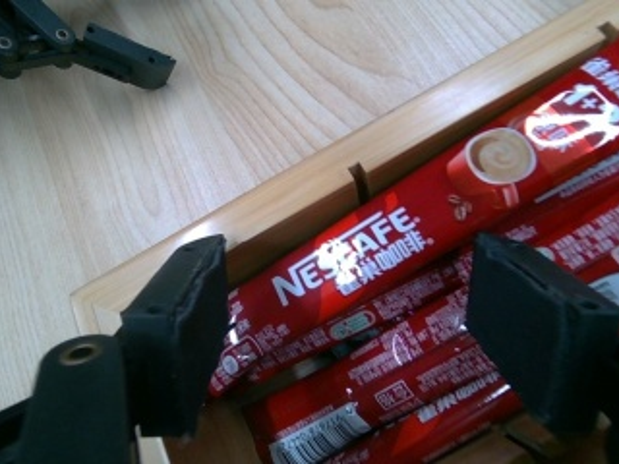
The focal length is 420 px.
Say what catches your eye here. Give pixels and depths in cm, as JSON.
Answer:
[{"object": "box wall", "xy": [310, 194], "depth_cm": 10.3}]

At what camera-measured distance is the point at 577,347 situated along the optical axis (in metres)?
0.060

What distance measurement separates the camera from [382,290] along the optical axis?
0.368ft

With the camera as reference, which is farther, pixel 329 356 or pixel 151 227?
pixel 151 227

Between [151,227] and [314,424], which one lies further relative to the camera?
[151,227]

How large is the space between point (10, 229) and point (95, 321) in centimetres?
14.9

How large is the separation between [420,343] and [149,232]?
13.8cm

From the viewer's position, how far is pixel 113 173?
8.29 inches

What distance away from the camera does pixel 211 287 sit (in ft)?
0.258

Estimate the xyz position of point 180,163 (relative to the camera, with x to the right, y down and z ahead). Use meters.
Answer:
(-0.062, -0.033, 0.204)

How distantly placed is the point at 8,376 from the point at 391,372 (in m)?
0.178

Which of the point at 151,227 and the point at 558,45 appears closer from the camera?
the point at 558,45

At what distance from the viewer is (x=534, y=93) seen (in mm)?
103

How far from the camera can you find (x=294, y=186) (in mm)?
104

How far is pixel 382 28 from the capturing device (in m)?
0.204

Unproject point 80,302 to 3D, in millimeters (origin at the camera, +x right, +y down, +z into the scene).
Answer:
(-58, 18, 107)

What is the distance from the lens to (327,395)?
0.380ft

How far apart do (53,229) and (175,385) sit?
0.181 meters
